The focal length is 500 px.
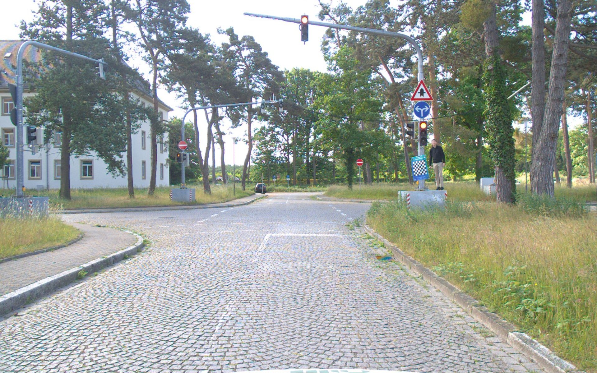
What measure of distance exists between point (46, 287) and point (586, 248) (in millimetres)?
7602

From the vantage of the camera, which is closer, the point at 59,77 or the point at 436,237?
the point at 436,237

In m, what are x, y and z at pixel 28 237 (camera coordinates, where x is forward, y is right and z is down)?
(11.67, -6.39, 1.20)

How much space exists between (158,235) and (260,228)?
329 cm

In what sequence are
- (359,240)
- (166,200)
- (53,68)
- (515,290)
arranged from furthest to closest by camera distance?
(166,200) → (53,68) → (359,240) → (515,290)

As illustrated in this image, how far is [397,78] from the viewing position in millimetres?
48996

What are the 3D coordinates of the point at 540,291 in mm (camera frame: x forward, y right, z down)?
(5553, 2625, 1136)

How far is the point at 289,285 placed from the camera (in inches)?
294

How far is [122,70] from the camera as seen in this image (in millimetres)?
33638

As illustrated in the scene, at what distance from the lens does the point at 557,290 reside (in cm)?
554

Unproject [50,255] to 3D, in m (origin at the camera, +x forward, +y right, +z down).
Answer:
(10.47, -5.28, 1.44)

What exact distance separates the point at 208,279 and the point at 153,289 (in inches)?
35.5

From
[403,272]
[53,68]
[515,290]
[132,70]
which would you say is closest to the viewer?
[515,290]

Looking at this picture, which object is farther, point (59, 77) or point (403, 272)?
point (59, 77)

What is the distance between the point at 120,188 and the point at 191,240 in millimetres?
38788

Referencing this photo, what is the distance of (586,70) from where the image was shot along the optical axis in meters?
21.4

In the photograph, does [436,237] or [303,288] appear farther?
[436,237]

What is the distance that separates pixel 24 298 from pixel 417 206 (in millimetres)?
10699

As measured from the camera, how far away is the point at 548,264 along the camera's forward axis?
6.12m

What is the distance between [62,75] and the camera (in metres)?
30.8

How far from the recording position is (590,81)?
71.3 ft

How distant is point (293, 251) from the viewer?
11099mm

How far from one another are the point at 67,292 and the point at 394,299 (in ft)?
16.2
